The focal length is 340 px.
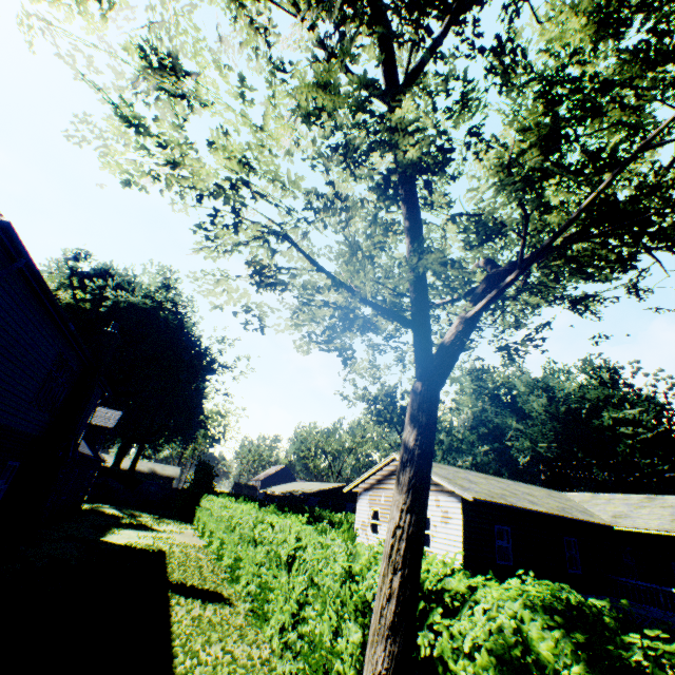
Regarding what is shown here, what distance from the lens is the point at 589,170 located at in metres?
7.43

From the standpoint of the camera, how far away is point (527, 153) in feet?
21.4

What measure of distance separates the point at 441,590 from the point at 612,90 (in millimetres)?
5340

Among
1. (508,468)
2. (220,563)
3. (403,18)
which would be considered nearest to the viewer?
(403,18)

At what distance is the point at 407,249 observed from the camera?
5512mm

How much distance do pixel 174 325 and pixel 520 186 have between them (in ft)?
176

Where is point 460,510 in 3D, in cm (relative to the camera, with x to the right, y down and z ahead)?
(580, 819, 1594)

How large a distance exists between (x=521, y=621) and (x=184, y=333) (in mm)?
55776

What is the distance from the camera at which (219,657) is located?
6.75m

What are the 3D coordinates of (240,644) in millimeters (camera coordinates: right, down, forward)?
(-2121, 6757, 7418)

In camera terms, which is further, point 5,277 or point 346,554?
point 5,277

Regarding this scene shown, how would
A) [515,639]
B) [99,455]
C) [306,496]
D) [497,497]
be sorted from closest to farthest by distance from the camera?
[515,639] → [497,497] → [99,455] → [306,496]

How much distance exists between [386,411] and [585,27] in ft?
160

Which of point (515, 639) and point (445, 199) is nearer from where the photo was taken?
point (515, 639)

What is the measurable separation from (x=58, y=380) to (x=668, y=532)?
27922 millimetres

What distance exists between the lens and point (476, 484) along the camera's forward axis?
18266 millimetres

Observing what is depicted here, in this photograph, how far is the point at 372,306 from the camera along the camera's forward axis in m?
5.65

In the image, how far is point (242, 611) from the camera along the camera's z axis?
9250 mm

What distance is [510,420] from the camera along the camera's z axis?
67125 millimetres

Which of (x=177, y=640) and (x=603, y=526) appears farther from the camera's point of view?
(x=603, y=526)

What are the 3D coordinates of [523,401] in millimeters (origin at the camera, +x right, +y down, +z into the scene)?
(36851, 12632, 66812)

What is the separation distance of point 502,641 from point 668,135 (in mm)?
9294

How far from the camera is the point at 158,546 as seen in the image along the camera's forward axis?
15867 mm
